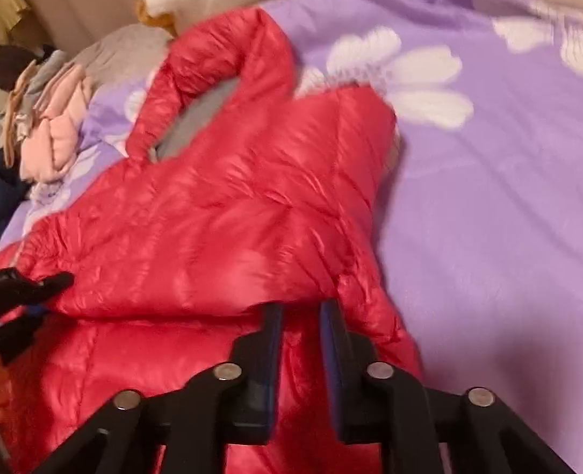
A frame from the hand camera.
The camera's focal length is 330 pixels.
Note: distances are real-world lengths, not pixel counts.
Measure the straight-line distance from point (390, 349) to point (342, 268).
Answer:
4.3 cm
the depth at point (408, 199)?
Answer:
19.3 cm
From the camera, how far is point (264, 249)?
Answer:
14.2 cm
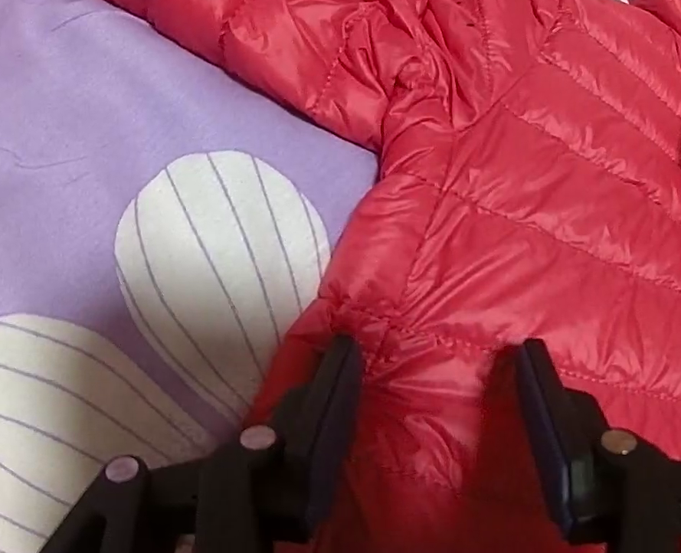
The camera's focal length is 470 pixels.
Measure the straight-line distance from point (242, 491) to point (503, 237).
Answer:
9.6 cm
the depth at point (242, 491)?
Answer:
6.9 cm
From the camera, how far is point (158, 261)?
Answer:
12.1 cm
